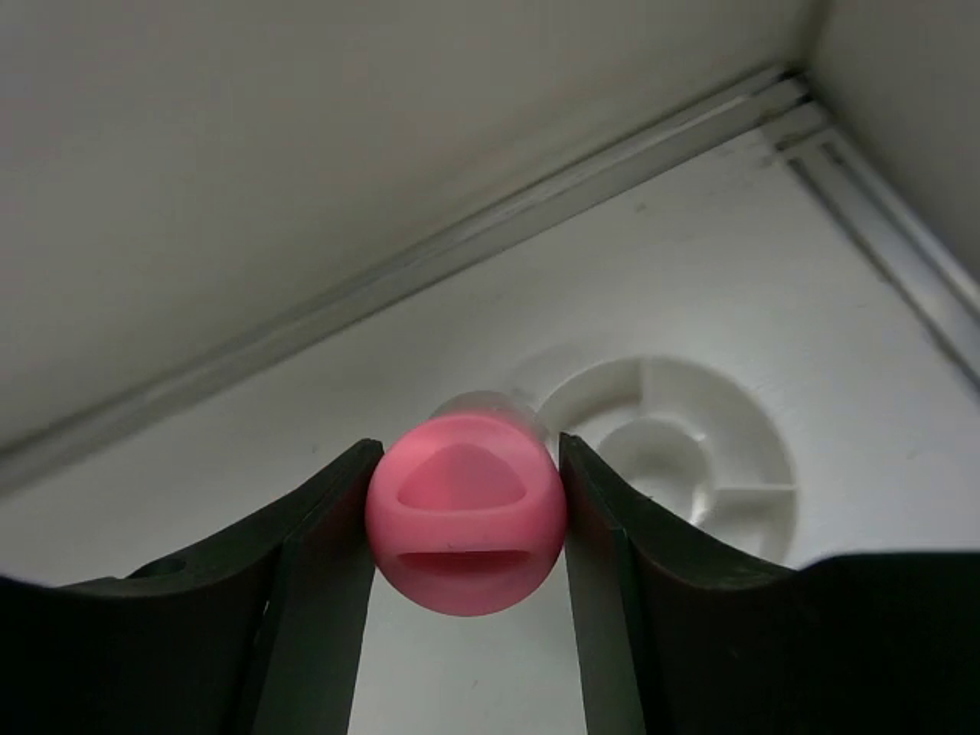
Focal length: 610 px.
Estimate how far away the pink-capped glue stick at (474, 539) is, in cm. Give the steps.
True span ≈ 4.1 cm
Endpoints: (433, 416), (497, 609)
Span in the image = sqrt((497 - 433)^2 + (609 - 416)^2) = 203 px
Depth = focal length * true span / span in the image = 610 * 4.1 / 203 = 12.3 cm
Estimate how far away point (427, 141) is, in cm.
42.0
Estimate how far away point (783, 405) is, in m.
0.405
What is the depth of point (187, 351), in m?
0.515
